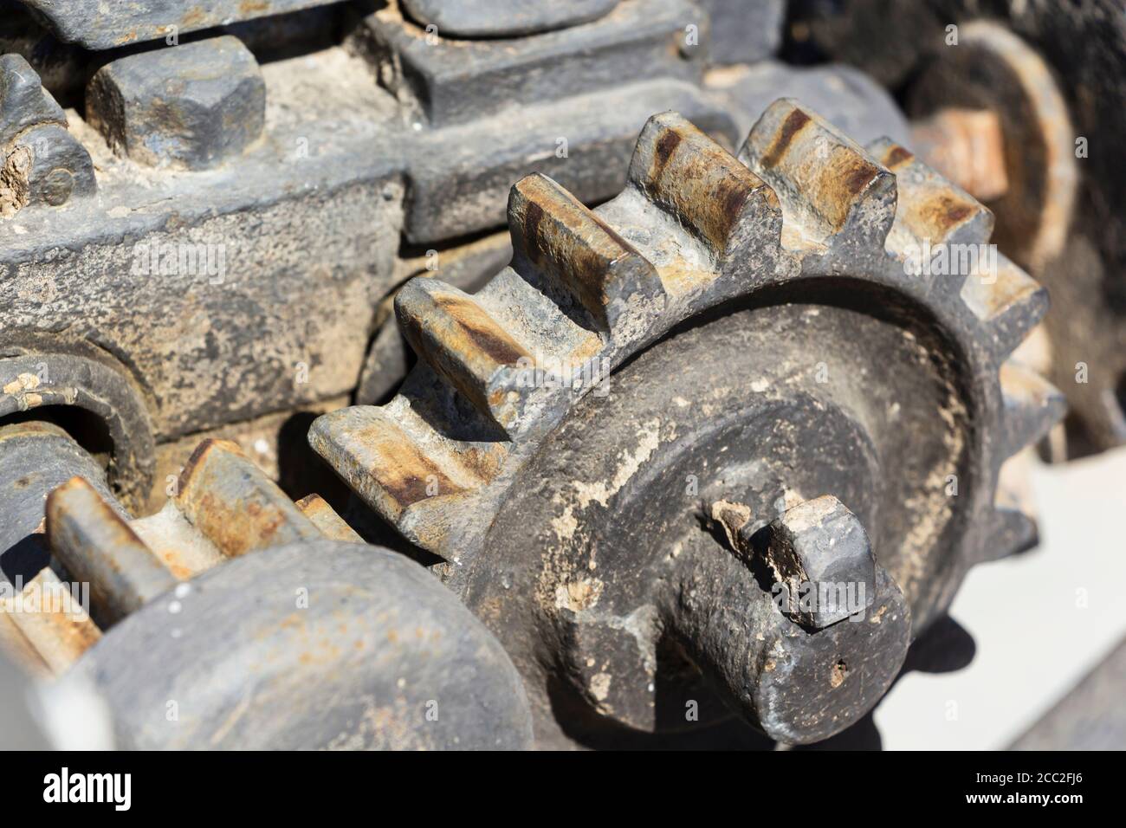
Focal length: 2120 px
the gear tooth at x=385, y=460 to the hex nut at x=180, y=103 straight line (meters): 0.12
the gear tooth at x=385, y=460 est. width (meters): 0.02
the hex nut at x=180, y=103 longest dimension (meters): 0.05
